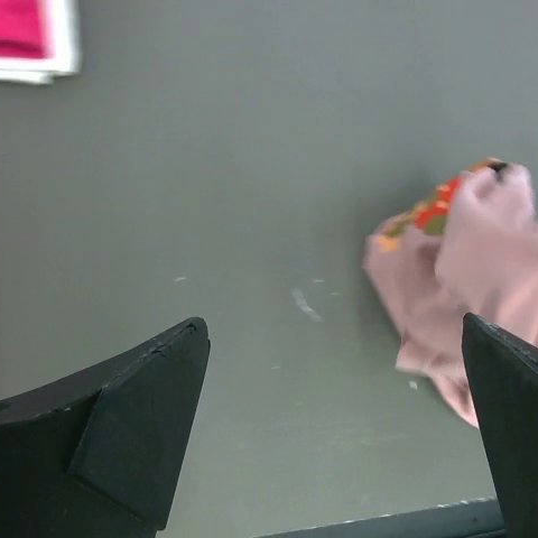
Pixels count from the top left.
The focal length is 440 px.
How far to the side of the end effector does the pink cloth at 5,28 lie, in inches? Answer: 10.5 inches to the left
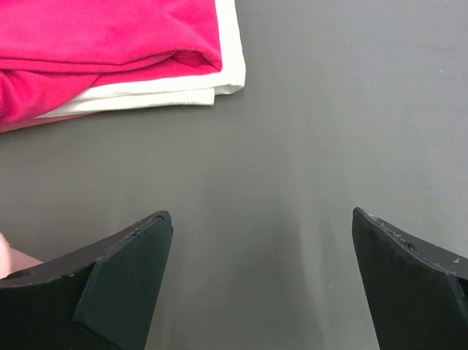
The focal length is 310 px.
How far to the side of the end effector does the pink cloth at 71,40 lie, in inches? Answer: 4.7 inches to the left
